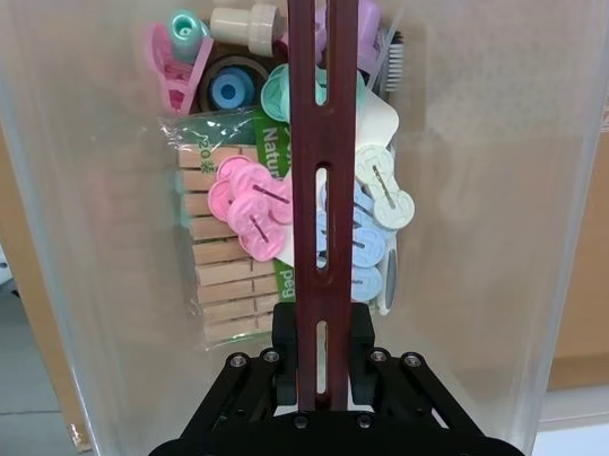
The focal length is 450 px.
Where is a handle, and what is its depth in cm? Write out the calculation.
Position in the image: (323, 134)
Edges: (293, 205), (353, 205)
Size in the image = 353 - 293 = 60 px
Physical size ~ 2.0 cm
Distance = focal length * physical size / size in the image = 450 * 2.0 / 60 = 15.0 cm
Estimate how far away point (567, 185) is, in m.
0.158
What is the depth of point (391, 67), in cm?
26.9
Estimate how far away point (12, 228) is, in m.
0.303
